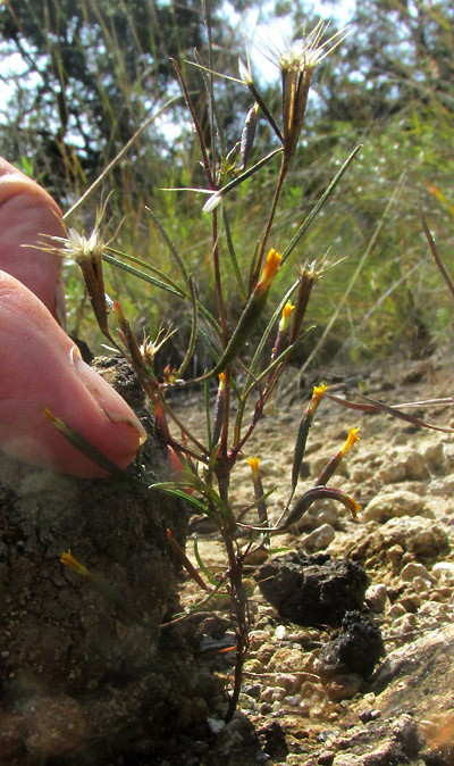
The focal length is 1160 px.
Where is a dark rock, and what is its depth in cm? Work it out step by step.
Location: (313, 588)
Opposite edges: (259, 583), (364, 592)
Span in pixels = √((364 − 259)² + (592 − 583)²) = 105 px
Physical span ≈ 1.8 cm
Depth = focal length × physical span ÷ span in pixels = 1160 × 1.8 ÷ 105 = 19.9 cm
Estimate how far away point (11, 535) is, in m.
0.162
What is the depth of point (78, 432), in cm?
15.8
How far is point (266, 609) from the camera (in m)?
0.200
